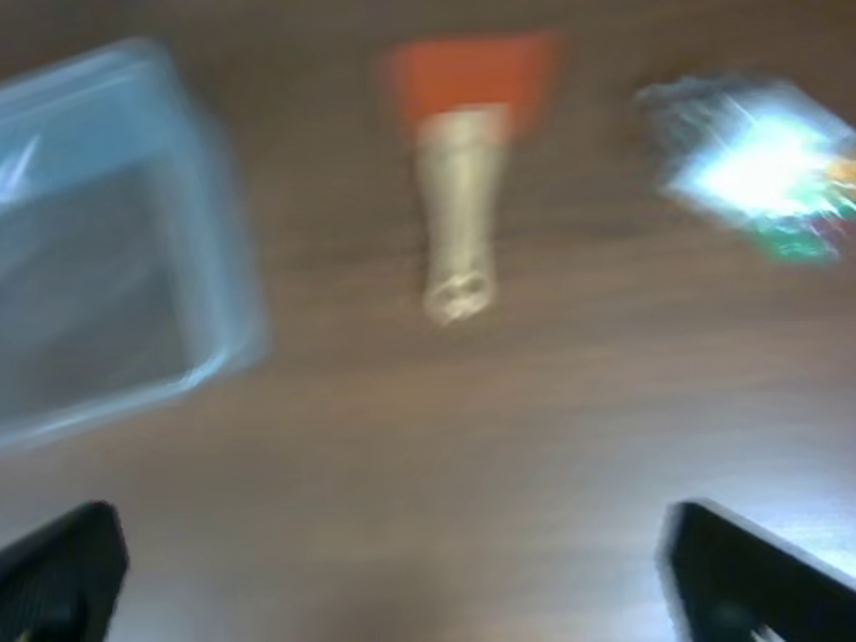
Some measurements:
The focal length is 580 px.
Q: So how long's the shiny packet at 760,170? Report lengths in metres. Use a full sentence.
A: At its longest, the shiny packet at 760,170 measures roughly 0.144 metres.
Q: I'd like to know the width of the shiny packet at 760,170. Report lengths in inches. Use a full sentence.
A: The breadth of the shiny packet at 760,170 is about 3.8 inches.
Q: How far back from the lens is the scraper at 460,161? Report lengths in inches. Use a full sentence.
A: The camera sees the scraper at 460,161 at a depth of 14.5 inches.
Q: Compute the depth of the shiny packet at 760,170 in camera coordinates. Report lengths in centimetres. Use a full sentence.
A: Relative to the camera, the shiny packet at 760,170 sits at a depth of 32.7 centimetres.
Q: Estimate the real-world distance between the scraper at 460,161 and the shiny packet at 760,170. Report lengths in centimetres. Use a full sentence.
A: The Euclidean distance from the scraper at 460,161 to the shiny packet at 760,170 measures 17.2 centimetres.
